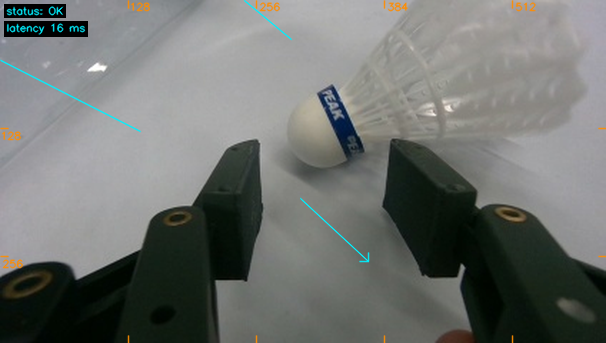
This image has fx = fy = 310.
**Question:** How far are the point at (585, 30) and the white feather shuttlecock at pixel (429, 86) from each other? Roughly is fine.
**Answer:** 4 in

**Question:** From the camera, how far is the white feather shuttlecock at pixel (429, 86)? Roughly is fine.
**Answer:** 4 in

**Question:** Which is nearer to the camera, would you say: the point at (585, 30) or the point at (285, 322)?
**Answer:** the point at (285, 322)

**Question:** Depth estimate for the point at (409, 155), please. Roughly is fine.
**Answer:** 3 in

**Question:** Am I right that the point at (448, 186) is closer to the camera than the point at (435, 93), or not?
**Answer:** yes

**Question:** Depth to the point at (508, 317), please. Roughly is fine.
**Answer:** 2 in

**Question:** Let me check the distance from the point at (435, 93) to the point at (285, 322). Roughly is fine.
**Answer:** 3 in

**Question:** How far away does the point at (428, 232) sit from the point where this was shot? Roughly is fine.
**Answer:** 3 in

